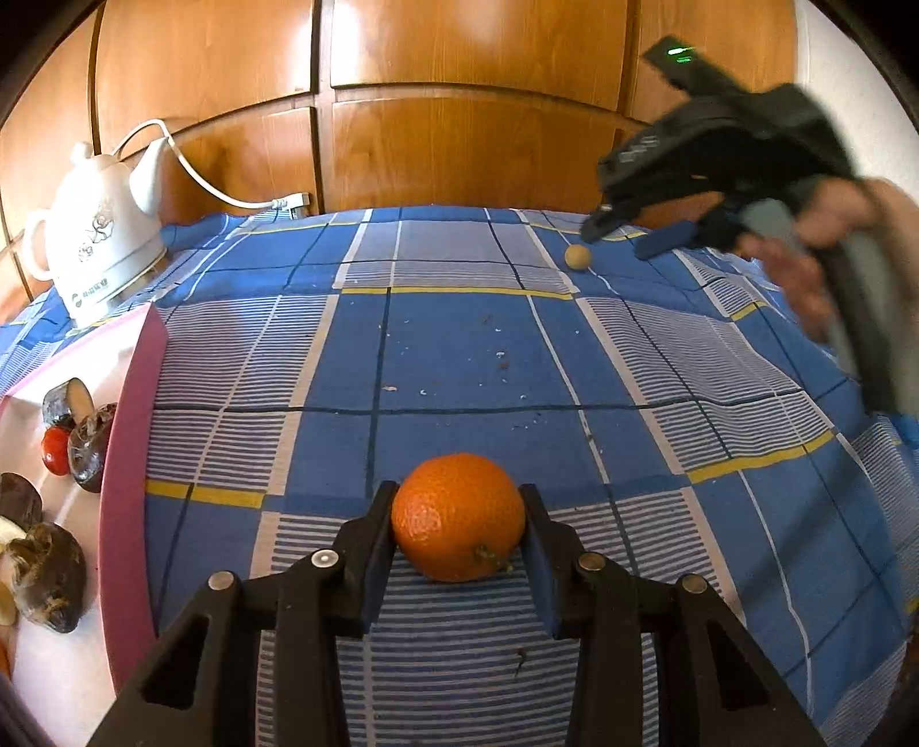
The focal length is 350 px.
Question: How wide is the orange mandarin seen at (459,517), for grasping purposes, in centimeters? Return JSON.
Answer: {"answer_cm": 3.8}

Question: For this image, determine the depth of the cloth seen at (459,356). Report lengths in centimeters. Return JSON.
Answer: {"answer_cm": 18.7}

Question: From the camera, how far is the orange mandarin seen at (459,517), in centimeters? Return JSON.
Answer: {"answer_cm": 8.8}

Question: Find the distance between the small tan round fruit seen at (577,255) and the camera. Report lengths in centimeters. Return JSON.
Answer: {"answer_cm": 27.3}

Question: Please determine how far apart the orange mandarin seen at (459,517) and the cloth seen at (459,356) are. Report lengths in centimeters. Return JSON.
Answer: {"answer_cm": 11.2}

